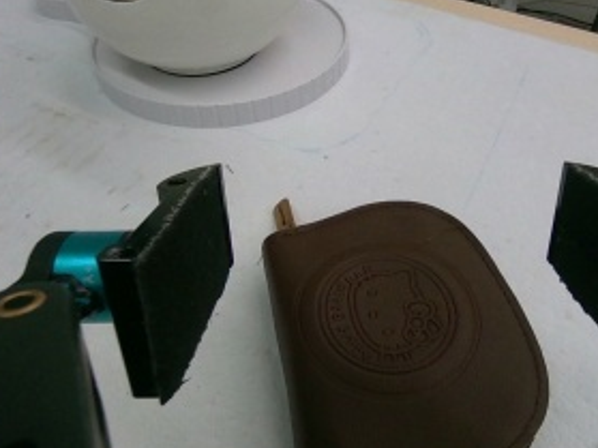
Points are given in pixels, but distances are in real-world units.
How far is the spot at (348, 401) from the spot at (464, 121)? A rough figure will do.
19 centimeters
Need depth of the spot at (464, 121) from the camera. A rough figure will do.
27 centimeters
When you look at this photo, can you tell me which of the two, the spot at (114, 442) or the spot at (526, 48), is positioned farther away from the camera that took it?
The spot at (526, 48)
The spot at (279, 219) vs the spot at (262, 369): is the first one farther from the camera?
Yep
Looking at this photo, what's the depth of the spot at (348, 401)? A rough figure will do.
14 centimeters
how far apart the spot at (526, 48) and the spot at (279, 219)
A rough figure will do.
24 centimeters
